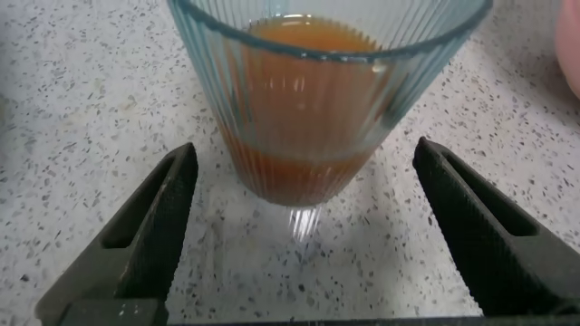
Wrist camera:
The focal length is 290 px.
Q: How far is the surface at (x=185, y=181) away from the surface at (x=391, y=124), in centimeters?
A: ~7.4 centimeters
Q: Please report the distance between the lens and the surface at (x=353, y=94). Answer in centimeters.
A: That's 6.3 centimeters.
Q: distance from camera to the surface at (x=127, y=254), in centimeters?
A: The surface at (x=127, y=254) sits about 7.1 centimeters away.
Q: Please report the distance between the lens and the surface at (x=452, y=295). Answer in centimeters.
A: I'd say 13.4 centimeters.
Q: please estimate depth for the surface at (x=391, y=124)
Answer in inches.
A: Looks like 3.5 inches.
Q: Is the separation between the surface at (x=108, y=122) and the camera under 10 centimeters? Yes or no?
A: no
